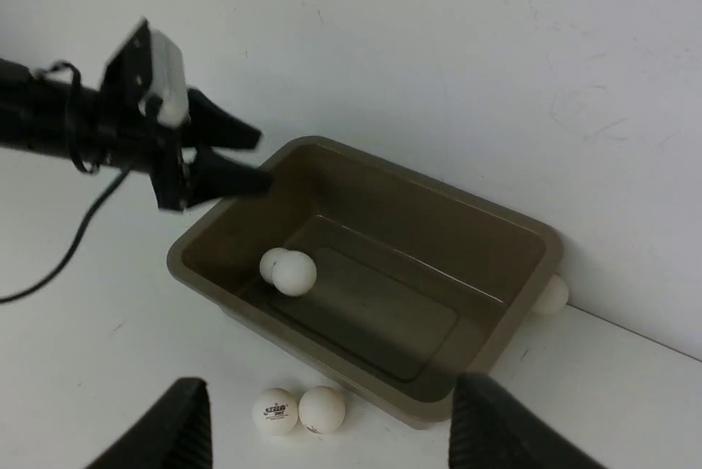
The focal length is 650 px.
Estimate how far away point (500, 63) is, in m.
0.512
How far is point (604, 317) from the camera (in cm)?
63.3
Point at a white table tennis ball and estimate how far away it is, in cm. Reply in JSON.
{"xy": [320, 400], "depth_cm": 56.7}
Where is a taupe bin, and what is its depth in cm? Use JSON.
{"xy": [439, 262], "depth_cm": 67.7}
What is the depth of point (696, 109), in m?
0.444
